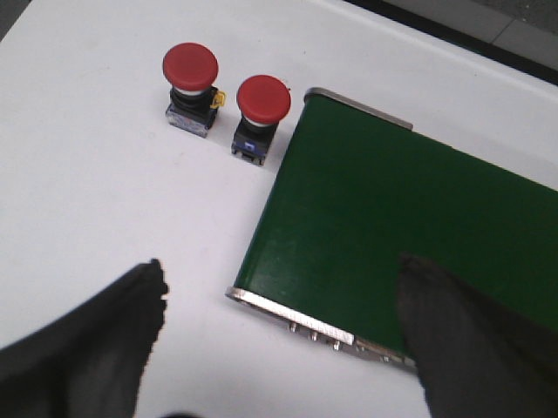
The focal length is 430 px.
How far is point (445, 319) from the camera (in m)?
0.095
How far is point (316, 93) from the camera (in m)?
0.314
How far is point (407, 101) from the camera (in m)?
0.405
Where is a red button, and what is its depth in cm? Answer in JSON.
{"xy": [190, 69], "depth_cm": 29.6}
